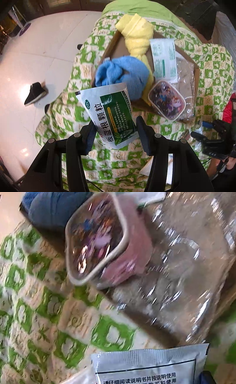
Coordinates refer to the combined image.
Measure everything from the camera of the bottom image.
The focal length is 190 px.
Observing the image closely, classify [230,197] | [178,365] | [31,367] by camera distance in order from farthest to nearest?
[31,367]
[230,197]
[178,365]

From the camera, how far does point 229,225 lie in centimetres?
15.3

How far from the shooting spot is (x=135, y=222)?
0.176m

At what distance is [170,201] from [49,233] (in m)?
0.166

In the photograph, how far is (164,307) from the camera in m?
0.167

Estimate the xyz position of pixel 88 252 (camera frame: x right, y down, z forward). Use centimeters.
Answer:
(-2.9, -3.6, 18.9)

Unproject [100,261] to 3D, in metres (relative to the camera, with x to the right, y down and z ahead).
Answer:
(-0.016, -0.024, 0.173)

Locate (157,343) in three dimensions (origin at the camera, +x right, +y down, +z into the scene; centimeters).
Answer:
(3.5, 4.9, 16.4)

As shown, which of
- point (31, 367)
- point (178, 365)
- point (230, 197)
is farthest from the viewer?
point (31, 367)

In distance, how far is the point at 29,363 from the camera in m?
0.264

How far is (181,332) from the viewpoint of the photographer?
15.6 cm

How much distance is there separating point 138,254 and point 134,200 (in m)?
0.076

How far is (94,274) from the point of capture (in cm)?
17.5

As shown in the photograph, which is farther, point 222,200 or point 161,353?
point 222,200

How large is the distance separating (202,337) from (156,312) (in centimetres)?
4.6

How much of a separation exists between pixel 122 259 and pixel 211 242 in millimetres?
82

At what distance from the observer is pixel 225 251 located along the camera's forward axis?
0.495 ft

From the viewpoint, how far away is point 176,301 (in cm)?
16.3

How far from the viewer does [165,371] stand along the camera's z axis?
0.310 ft

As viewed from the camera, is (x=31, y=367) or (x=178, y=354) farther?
(x=31, y=367)

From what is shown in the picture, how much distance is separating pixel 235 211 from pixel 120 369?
17.3 centimetres

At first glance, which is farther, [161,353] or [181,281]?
[181,281]

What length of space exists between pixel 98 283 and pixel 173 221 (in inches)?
3.73
